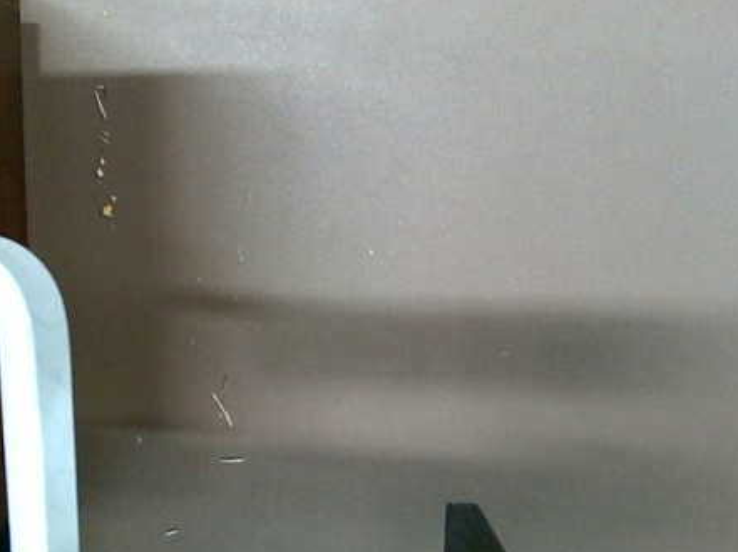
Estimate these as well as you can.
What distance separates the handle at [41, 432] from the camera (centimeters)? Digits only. 12.1
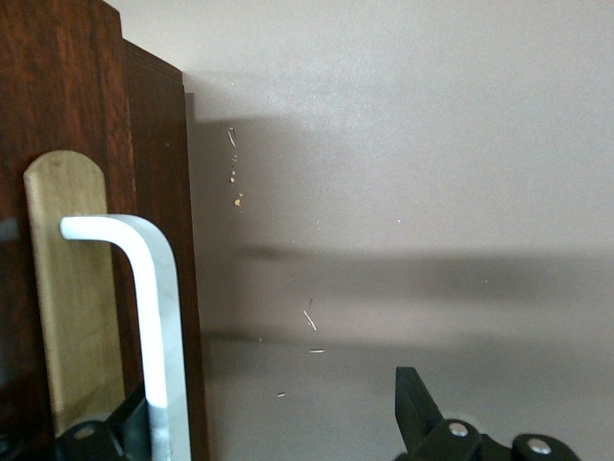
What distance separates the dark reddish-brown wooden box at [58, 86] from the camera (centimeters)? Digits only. 13.2
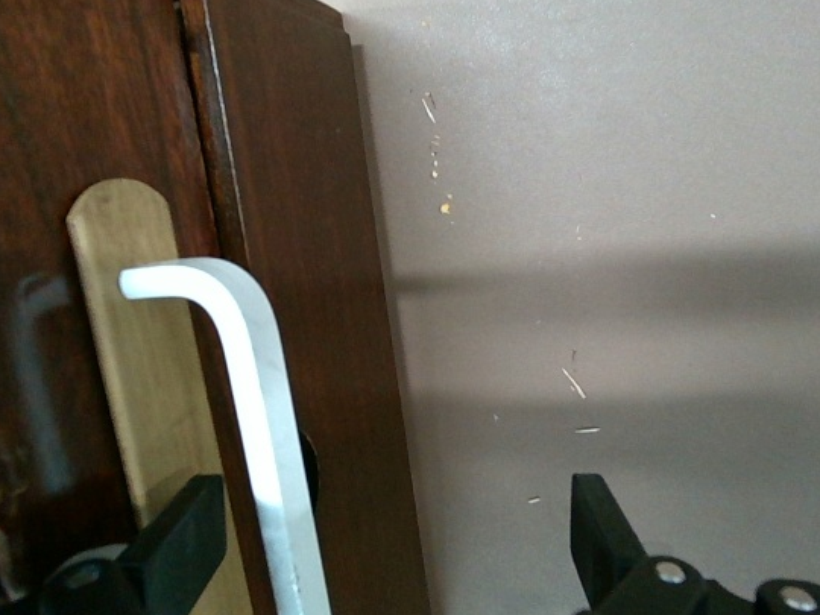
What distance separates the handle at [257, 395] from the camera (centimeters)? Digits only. 13.3
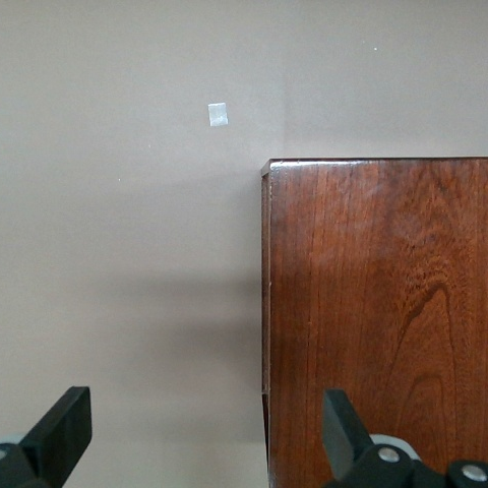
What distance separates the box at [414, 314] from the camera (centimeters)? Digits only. 36.7
